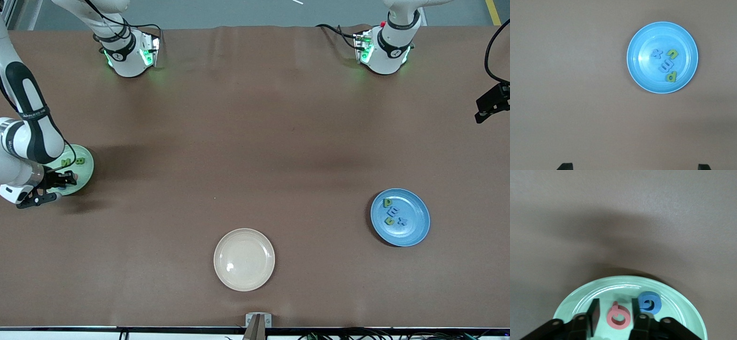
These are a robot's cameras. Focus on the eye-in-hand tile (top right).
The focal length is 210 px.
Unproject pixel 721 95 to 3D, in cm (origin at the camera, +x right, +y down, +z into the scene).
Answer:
(28.8, 3.0, 58.9)

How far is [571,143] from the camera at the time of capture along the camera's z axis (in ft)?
2.192

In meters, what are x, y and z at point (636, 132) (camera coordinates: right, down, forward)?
(0.040, 0.144, 0.634)

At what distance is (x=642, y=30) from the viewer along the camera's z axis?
595mm

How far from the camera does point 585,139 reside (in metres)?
0.660

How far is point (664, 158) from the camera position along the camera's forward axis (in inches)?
24.65

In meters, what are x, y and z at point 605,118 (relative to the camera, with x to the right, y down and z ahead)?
(-0.052, 0.103, 0.646)

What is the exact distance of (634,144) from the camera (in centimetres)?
63.7

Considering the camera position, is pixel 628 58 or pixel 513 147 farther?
pixel 513 147

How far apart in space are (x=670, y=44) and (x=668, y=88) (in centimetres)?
12.7

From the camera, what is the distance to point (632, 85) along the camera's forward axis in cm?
62.7

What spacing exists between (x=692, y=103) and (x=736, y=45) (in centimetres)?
20.8

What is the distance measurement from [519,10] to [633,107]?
0.438 metres

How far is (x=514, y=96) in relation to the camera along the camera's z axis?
68.5 centimetres

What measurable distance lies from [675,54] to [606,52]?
201mm

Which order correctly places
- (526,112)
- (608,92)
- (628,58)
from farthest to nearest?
(526,112) → (608,92) → (628,58)

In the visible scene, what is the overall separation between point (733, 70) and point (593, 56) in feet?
1.345

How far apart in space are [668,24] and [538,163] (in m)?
0.584

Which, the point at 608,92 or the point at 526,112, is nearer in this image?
the point at 608,92

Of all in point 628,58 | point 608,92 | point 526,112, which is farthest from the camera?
point 526,112

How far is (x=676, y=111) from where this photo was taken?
612 mm

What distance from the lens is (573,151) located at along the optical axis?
668 mm

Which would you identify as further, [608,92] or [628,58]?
[608,92]
